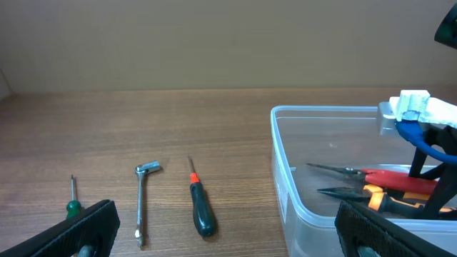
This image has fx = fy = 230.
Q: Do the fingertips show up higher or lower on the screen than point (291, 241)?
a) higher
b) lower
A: a
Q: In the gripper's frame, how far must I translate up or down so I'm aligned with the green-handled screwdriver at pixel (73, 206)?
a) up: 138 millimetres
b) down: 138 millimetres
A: b
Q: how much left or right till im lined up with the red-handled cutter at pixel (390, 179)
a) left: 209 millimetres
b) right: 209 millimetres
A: b
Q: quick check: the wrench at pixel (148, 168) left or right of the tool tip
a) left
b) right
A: a
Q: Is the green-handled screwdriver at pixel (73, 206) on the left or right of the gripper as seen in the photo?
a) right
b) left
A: b
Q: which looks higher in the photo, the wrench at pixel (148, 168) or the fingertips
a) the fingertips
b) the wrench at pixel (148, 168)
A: b
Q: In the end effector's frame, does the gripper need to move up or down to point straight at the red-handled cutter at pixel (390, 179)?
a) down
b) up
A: a
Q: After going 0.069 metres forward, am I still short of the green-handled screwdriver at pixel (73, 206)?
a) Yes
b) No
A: a
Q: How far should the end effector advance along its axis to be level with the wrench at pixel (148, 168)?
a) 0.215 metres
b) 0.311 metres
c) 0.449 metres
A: a
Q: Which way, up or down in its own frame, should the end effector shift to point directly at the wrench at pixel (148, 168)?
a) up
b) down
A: b
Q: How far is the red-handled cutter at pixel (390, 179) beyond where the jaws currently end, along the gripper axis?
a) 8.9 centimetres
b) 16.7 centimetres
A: b
